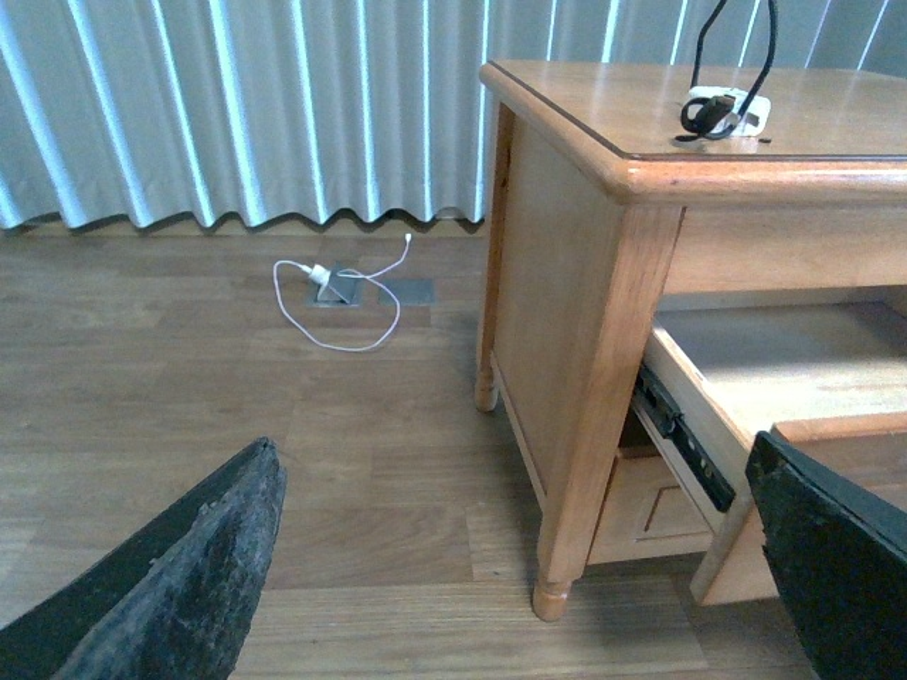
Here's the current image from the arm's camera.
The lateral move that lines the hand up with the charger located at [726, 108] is 0.158m right.
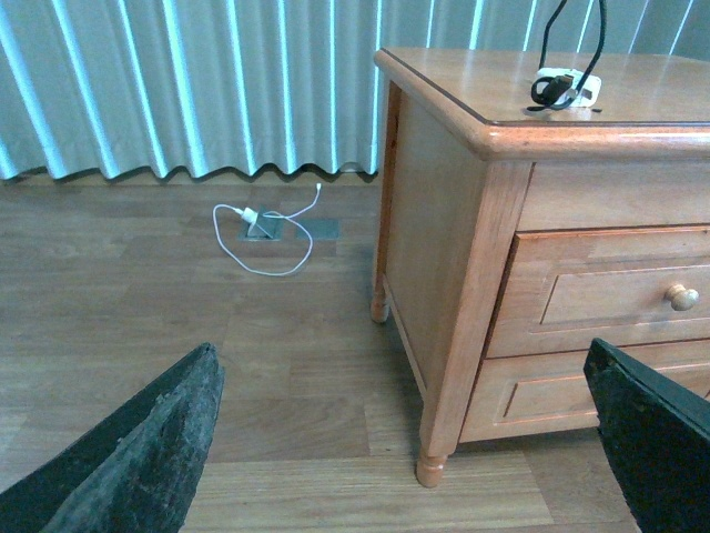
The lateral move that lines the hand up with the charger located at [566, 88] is 0.156m right.
